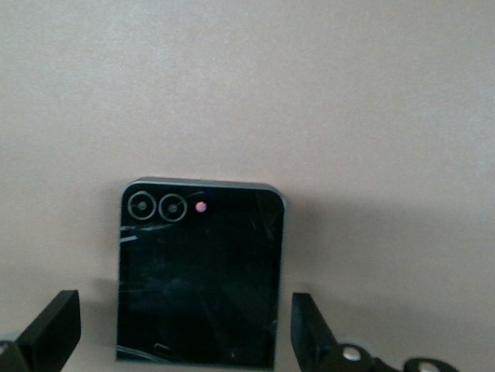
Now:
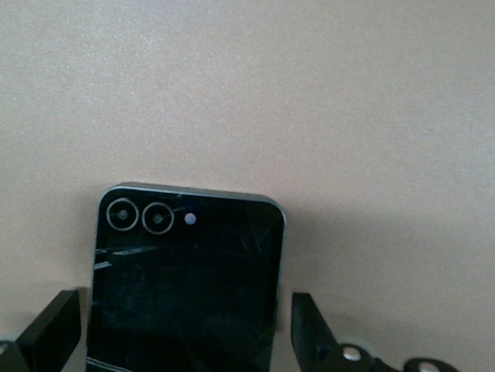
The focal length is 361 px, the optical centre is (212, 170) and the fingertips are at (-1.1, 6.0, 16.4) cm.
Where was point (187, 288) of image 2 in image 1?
[201, 268]
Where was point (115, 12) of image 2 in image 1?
[127, 27]
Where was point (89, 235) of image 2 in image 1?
[114, 225]
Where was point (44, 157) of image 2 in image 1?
[71, 158]
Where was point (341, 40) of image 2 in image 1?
[332, 39]
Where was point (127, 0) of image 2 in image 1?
[136, 15]
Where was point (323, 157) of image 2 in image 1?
[319, 147]
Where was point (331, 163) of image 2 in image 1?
[326, 152]
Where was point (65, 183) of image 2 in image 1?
[91, 180]
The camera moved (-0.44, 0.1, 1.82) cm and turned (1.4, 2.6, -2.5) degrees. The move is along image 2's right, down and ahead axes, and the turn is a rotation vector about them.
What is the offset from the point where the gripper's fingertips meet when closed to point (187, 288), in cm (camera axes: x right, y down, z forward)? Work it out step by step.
Match in image 1: (201, 268)
Lens distortion: small
Corrected for the turn = (201, 268) rotated by (-1.4, -2.6, 2.5) degrees = (180, 277)
Disparity in y = 277 - 288 = -11 px
Pixels from centre = 277 - 170 = 107 px
Depth = (focal length × move down - pixels from centre × move ahead) / disparity = (361 × 0.1 - 107 × 1.82) / (-11) = (36.1 - 194.74) / (-11) = -158.64 / (-11) = 14.4 cm
Right of the camera = (x - centre x) × depth / focal length = (187 - 212) × 14.4 / 361 = -1.0 cm
Down from the camera = (y - centre y) × depth / focal length = (288 - 170) × 14.4 / 361 = 4.7 cm
Offset = (right, down, depth) - fingertips = (-1.0, 4.7, 14.4) - (-1.1, 6.0, 16.4) = (0.1, -1.3, -2.0) cm
Would closing now pinch that exact spot? maybe
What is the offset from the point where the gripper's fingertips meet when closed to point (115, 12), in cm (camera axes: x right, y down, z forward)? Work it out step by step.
Match in image 1: (127, 27)
Lens distortion: small
Corrected for the turn = (127, 27) rotated by (-1.4, -2.6, 2.5) degrees = (117, 32)
Disparity in y = 32 - 12 = 20 px
Pixels from centre = 32 - 170 = -138 px
Depth = (focal length × move down - pixels from centre × move ahead) / disparity = (361 × 0.1 - (-138) × 1.82) / 20 = (36.1 - (-251.16)) / 20 = 287.26 / 20 = 14.4 cm
Right of the camera = (x - centre x) × depth / focal length = (115 - 212) × 14.4 / 361 = -3.9 cm
Down from the camera = (y - centre y) × depth / focal length = (12 - 170) × 14.4 / 361 = -6.3 cm
Offset = (right, down, depth) - fingertips = (-3.9, -6.3, 14.4) - (-1.1, 6.0, 16.4) = (-2.8, -12.3, -2.0) cm
Would closing now pinch that exact spot? no
